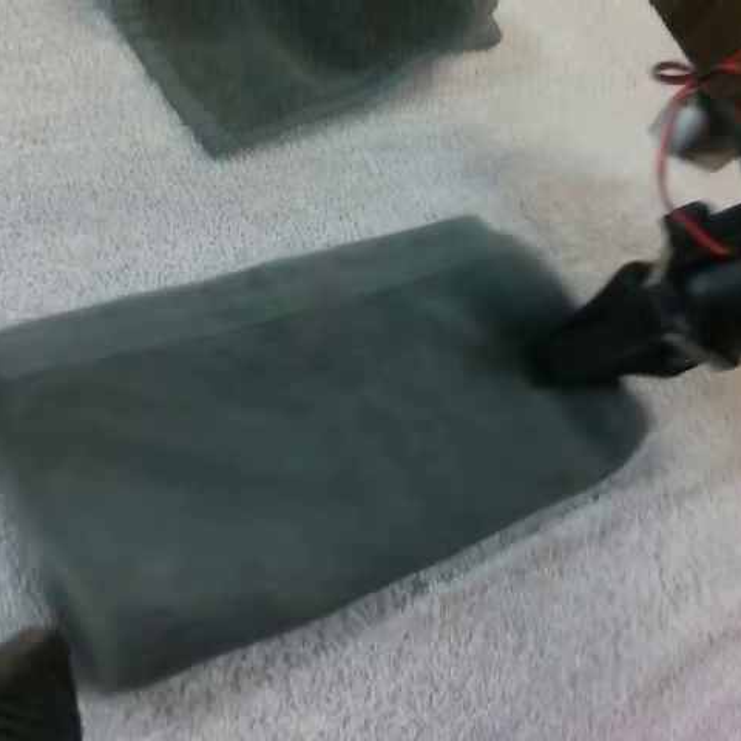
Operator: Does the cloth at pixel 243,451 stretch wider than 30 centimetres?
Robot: no
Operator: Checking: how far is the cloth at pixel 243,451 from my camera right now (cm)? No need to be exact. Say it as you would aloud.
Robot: thirty-seven centimetres
